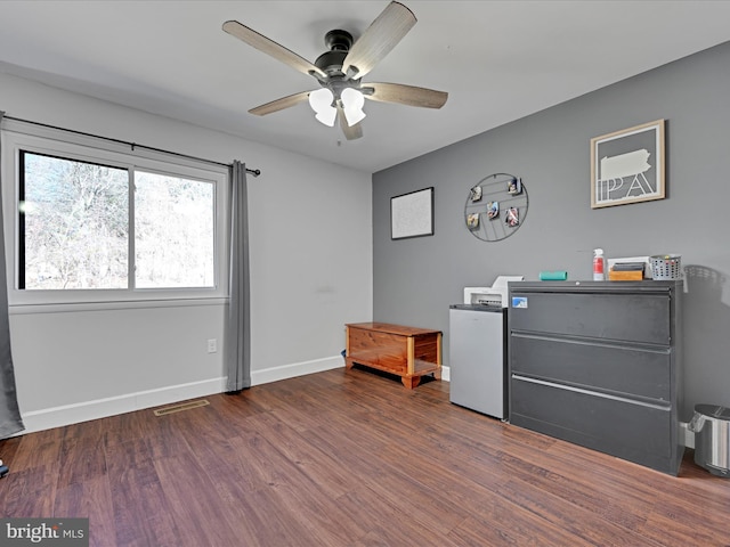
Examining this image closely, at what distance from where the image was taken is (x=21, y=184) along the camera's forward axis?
2459 mm

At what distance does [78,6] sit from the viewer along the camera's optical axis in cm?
180

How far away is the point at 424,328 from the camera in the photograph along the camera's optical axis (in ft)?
12.8

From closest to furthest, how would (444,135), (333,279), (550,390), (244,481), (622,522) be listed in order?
(622,522), (244,481), (550,390), (444,135), (333,279)

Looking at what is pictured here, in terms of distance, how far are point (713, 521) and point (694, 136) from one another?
2.15 metres

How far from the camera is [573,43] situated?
207 centimetres

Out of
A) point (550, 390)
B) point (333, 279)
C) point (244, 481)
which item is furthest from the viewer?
point (333, 279)

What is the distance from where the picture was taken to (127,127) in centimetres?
285

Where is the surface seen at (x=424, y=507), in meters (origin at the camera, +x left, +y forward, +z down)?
(-0.28, 1.63, 1.11)

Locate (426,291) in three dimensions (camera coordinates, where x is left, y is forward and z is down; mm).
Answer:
(-700, 3936, 203)

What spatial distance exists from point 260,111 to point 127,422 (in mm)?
2496

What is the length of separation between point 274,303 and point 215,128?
183cm

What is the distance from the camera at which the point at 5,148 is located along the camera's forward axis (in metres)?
2.38

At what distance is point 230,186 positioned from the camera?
3.38 meters

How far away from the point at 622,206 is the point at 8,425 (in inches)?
176

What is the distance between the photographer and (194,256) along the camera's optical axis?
328 cm

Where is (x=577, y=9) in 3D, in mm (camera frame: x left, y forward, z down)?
(-1120, 1806, -1390)

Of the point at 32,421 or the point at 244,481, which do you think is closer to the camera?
the point at 244,481

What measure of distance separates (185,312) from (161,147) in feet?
4.88

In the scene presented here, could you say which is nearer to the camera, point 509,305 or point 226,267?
point 509,305

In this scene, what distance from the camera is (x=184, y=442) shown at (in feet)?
7.52

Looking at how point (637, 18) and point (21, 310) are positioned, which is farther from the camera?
point (21, 310)

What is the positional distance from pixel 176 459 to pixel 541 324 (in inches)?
99.7
